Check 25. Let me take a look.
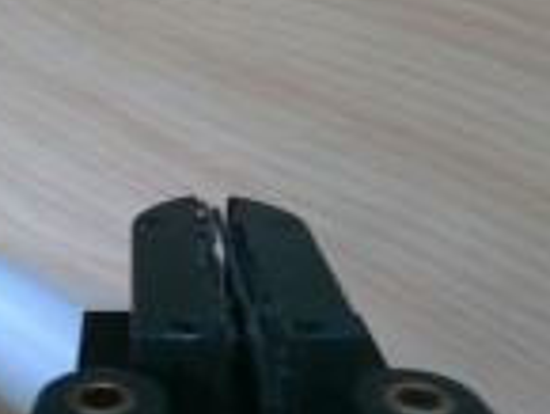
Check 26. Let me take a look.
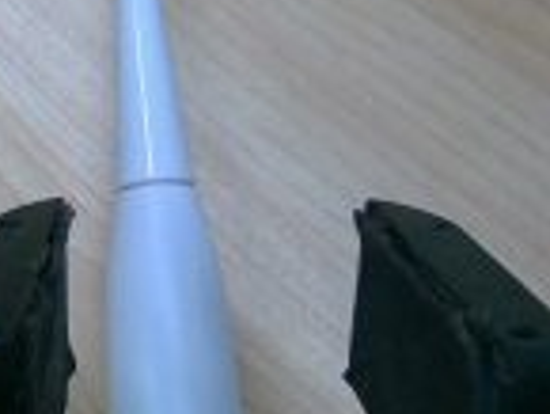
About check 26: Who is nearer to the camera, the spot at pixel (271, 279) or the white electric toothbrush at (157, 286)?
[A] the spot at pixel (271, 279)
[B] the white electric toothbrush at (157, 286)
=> [B] the white electric toothbrush at (157, 286)
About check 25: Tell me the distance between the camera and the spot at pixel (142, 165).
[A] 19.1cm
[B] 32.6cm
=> [A] 19.1cm
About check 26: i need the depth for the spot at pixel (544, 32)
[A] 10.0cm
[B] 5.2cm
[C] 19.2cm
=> [C] 19.2cm
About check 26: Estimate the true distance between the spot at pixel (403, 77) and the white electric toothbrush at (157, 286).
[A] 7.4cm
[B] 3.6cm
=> [A] 7.4cm
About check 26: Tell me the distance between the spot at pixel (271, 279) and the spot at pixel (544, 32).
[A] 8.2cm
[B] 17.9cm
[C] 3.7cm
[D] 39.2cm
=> [A] 8.2cm
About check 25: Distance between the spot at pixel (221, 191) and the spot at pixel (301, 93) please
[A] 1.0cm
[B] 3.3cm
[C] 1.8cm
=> [B] 3.3cm
